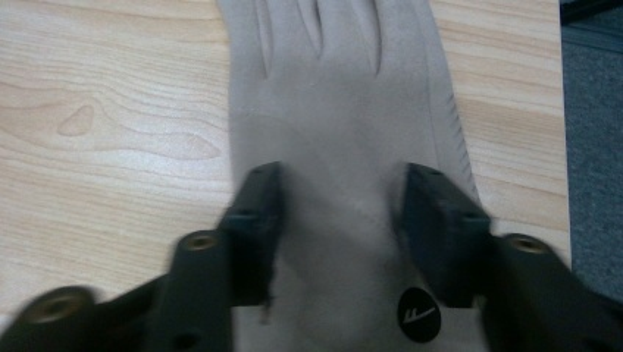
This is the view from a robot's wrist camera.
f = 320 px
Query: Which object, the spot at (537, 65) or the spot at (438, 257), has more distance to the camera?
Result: The spot at (537, 65).
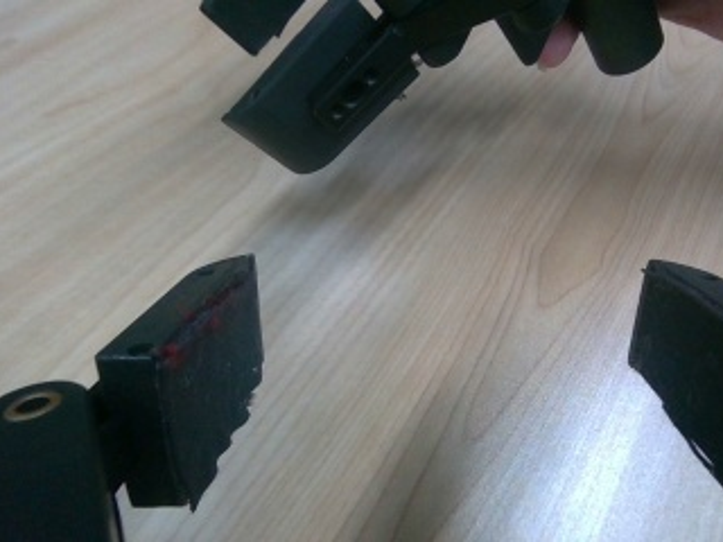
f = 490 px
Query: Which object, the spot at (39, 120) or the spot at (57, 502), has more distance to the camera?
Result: The spot at (39, 120).
